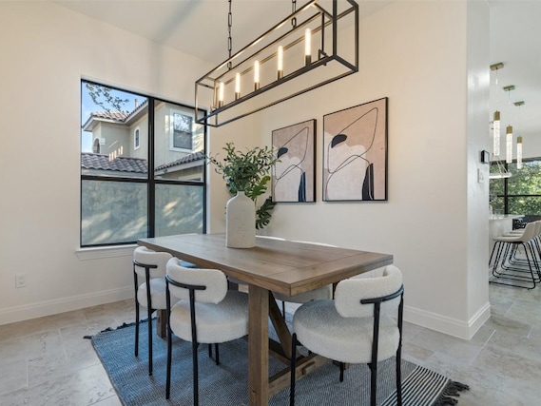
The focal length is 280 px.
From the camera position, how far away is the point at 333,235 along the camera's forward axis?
3339 millimetres

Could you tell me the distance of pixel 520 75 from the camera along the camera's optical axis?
4.01 m

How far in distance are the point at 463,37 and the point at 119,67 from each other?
3453 millimetres

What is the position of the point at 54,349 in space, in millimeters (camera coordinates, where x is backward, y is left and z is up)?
(-2087, 1630, -1106)

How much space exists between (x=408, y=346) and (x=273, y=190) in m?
2.57

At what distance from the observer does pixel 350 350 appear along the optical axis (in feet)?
4.06

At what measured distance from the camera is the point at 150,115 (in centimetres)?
353

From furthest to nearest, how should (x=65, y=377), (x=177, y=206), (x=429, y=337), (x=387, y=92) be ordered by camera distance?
(x=177, y=206), (x=387, y=92), (x=429, y=337), (x=65, y=377)

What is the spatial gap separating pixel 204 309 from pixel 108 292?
2.12 m

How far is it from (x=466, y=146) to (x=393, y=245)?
3.57 feet

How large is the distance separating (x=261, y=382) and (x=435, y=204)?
2.07m

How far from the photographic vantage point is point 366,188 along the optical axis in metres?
2.96

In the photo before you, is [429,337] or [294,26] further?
[429,337]

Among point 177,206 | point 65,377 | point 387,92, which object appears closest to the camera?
point 65,377

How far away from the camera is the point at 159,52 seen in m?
3.50

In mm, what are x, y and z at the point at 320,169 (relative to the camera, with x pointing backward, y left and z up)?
(-3478, -627, 414)

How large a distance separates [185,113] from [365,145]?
2461mm

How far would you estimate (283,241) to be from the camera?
2472 mm

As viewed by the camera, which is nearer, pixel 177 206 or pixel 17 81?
pixel 17 81

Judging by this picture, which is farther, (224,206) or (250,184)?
(224,206)

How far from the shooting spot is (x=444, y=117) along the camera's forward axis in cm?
242

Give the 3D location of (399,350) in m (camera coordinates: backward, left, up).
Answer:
(-1.37, -0.63, -0.72)

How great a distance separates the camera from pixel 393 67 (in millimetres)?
2765
